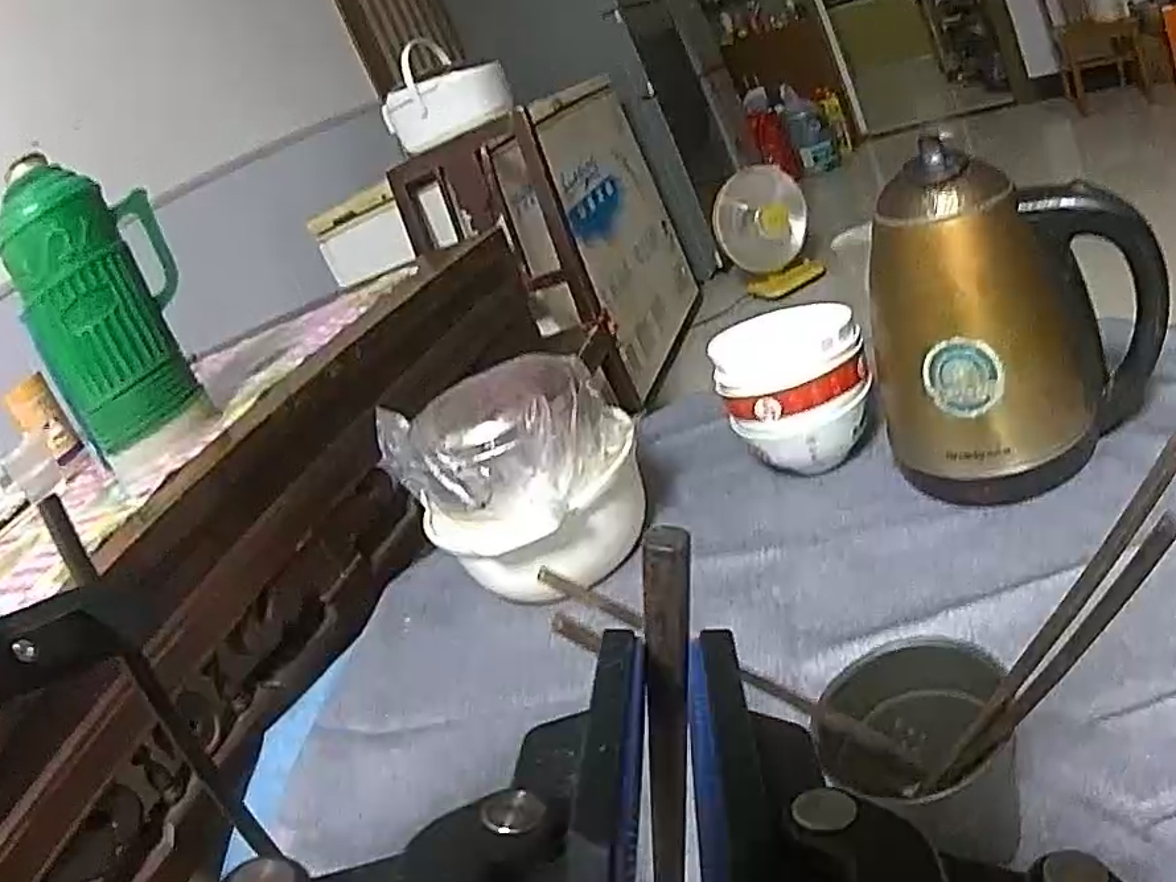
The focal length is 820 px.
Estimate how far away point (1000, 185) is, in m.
0.46
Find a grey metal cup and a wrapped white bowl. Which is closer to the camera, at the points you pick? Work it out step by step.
Grey metal cup: pixel (917, 747), depth ~ 31.1 cm
Wrapped white bowl: pixel (529, 486), depth ~ 56.6 cm
Compare the depths: 31.1 < 56.6
Closer to the camera: grey metal cup
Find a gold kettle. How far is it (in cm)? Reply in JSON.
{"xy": [989, 354], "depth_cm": 46.6}
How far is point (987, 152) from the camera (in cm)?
337.2
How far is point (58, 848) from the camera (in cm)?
39.8
